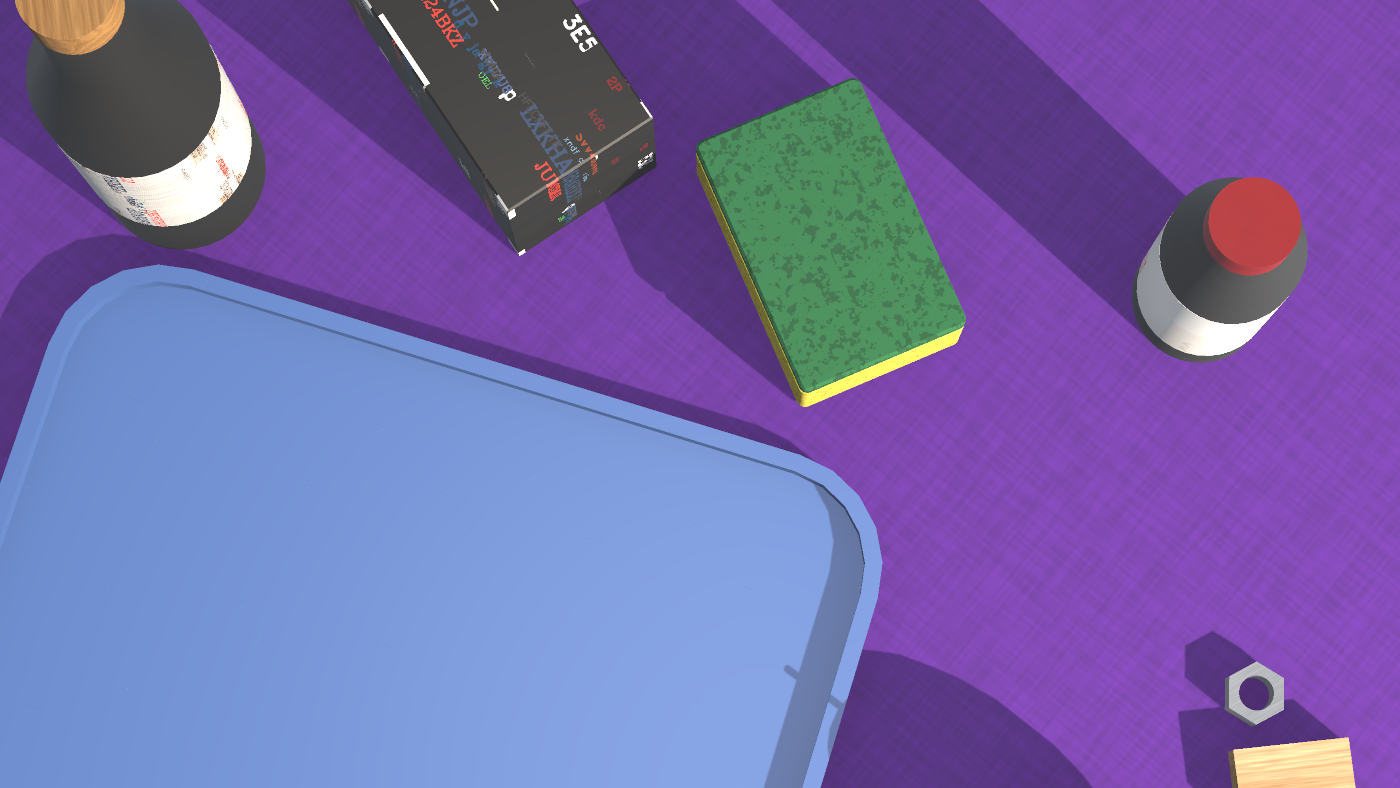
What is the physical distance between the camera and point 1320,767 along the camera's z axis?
46.43 inches

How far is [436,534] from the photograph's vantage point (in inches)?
47.36

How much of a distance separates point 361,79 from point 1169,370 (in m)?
0.312

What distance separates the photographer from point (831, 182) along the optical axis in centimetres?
118.8

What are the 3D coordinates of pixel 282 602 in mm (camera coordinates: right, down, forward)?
(-148, 74, 1199)

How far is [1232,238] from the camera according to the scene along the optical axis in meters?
1.093

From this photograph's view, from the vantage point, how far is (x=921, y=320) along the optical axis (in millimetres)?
1180

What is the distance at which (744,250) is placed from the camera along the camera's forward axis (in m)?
1.184

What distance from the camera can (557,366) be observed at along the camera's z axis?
121.6 cm

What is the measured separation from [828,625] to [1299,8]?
0.286 m

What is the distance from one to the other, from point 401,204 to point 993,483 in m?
0.237

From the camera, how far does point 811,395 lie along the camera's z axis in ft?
3.900

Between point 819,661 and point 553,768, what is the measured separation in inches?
3.98

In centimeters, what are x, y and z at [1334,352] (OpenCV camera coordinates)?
(22.9, -1.5, 121.6)

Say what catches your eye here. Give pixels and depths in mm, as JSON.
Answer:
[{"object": "nut", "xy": [1272, 686], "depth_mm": 1187}, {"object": "bottle", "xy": [145, 116], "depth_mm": 1070}]

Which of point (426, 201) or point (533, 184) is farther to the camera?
point (426, 201)
